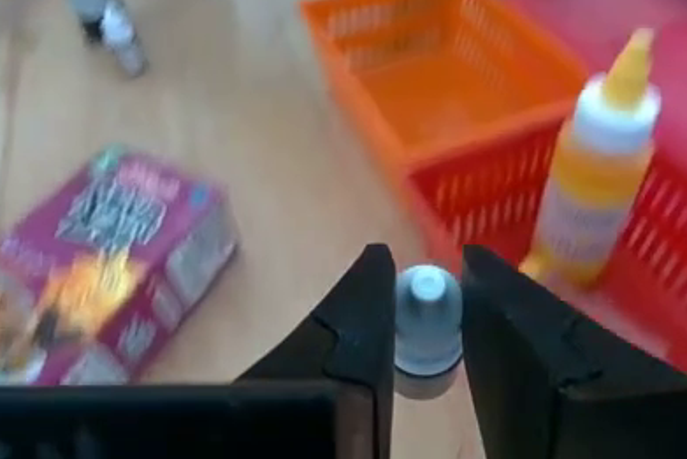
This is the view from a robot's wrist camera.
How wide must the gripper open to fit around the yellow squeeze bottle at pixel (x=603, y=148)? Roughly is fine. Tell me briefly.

Somewhere near 32 mm.

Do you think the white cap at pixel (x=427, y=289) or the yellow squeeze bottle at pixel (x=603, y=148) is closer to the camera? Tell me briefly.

I'd say the white cap.

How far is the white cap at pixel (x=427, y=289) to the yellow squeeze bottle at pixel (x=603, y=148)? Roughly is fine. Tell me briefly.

Close to 129 mm.

